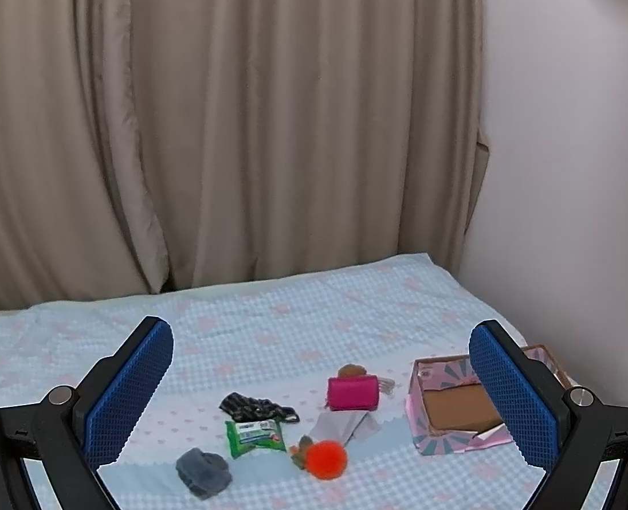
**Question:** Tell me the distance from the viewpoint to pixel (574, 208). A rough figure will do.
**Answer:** The camera is 74 centimetres from pixel (574, 208).

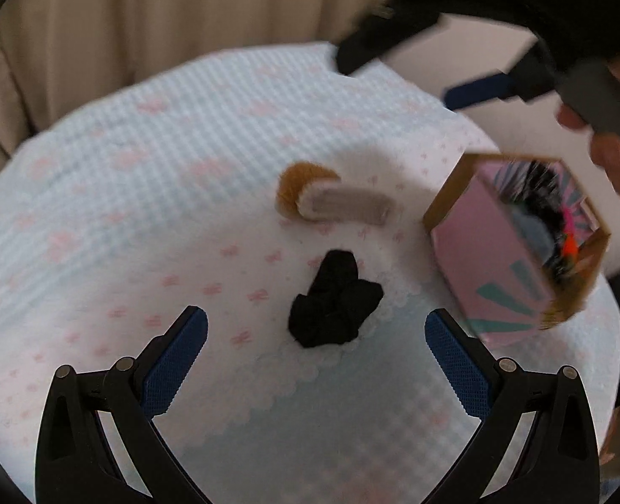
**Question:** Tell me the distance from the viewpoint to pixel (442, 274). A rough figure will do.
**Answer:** The camera is 25 centimetres from pixel (442, 274).

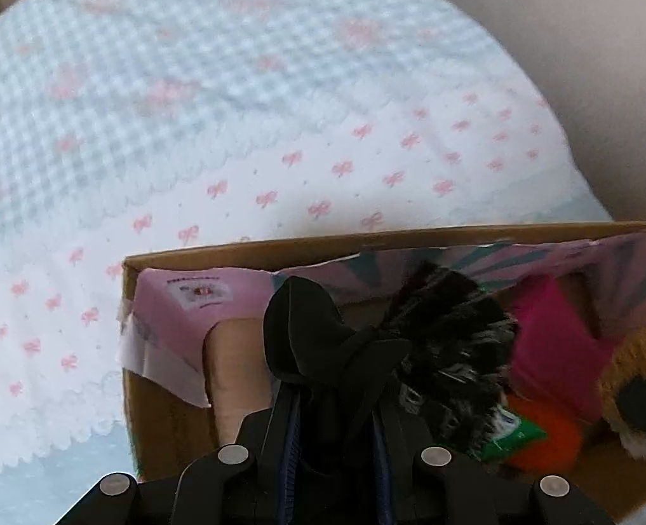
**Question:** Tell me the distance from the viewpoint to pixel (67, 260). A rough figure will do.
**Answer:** The camera is 26 centimetres from pixel (67, 260).

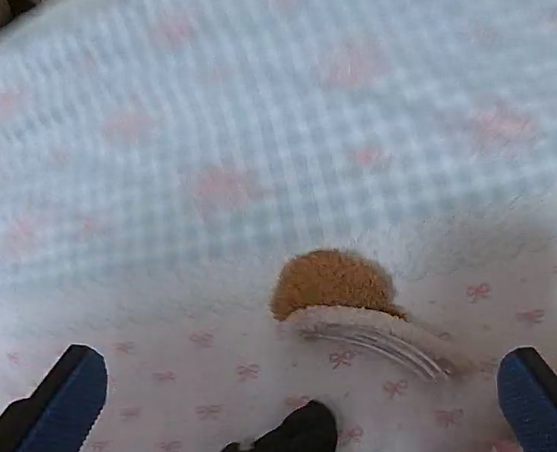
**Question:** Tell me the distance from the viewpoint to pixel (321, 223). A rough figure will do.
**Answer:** The camera is 29 centimetres from pixel (321, 223).

